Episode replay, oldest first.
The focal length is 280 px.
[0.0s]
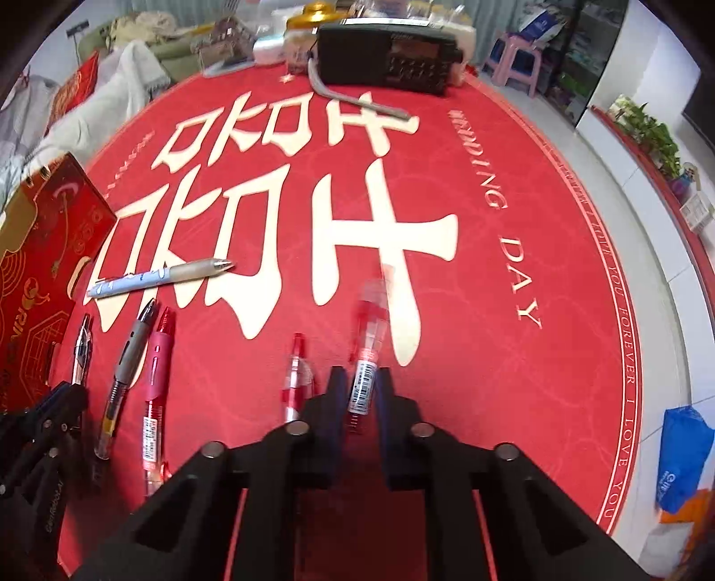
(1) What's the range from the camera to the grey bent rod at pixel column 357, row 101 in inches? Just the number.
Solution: 8.9
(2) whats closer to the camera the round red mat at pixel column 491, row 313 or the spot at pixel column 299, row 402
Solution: spot at pixel column 299, row 402
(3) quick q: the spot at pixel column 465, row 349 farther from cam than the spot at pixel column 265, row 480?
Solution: Yes.
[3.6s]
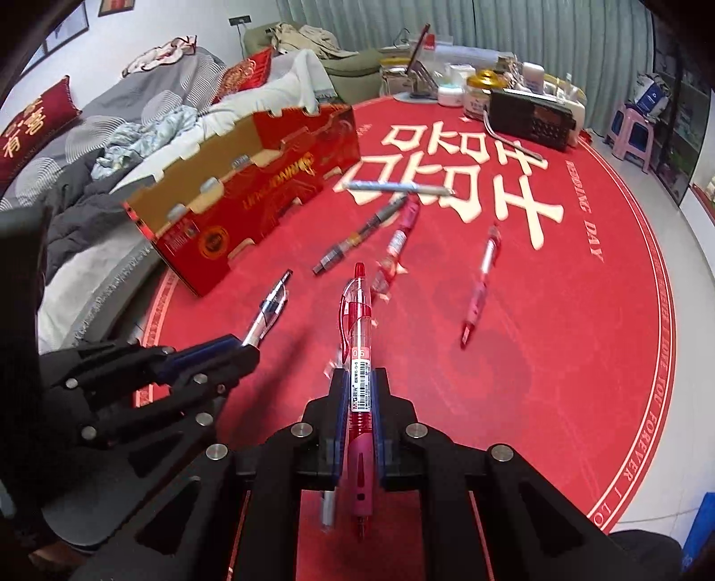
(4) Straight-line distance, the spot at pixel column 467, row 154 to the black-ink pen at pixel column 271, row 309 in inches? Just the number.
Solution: 14.3
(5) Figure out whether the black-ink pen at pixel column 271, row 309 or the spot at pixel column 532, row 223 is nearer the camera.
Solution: black-ink pen at pixel column 271, row 309
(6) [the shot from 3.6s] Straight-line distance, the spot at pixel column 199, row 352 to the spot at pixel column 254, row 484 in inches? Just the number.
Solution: 4.0
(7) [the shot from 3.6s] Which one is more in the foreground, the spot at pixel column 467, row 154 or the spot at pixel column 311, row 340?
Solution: spot at pixel column 311, row 340
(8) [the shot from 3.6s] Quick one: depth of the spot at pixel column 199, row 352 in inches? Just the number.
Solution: 5.2
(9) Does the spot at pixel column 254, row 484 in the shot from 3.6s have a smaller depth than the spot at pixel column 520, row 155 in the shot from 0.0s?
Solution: Yes.
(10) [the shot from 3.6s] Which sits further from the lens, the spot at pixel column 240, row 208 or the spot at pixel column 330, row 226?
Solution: spot at pixel column 330, row 226
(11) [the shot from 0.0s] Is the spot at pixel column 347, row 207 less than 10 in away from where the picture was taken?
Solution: Yes.
